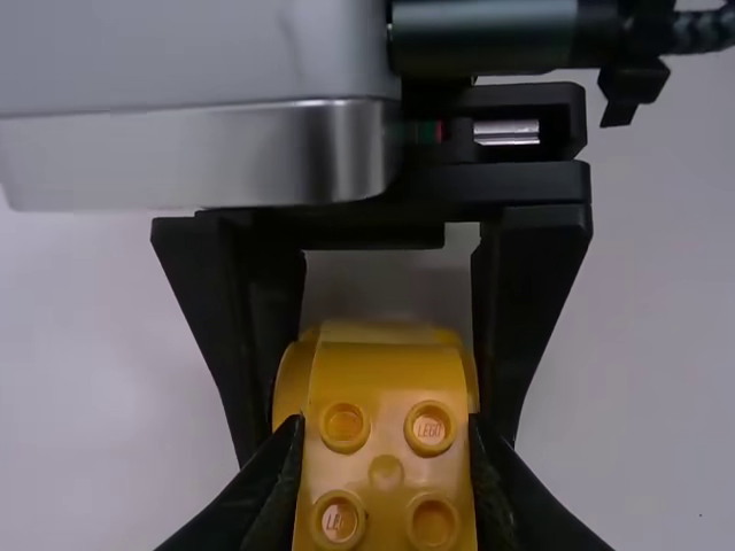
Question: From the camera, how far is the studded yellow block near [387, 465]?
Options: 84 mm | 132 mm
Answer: 84 mm

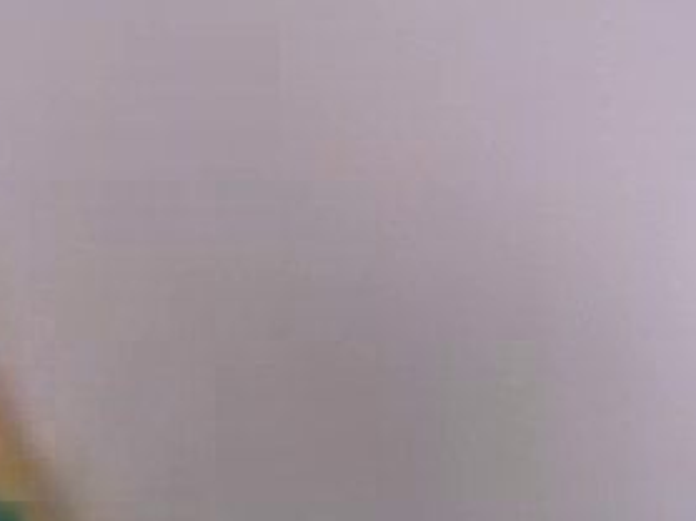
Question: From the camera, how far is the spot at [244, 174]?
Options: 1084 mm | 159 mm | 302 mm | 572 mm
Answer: 302 mm

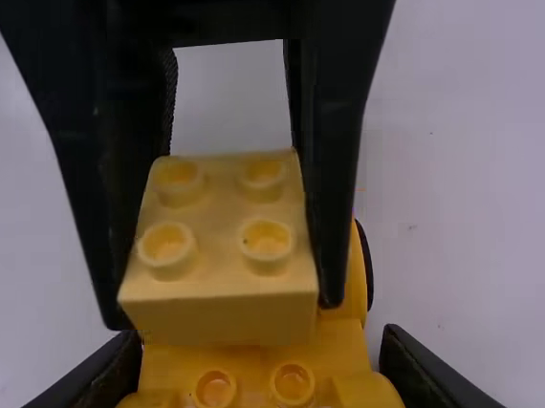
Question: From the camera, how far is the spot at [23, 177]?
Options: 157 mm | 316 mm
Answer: 157 mm

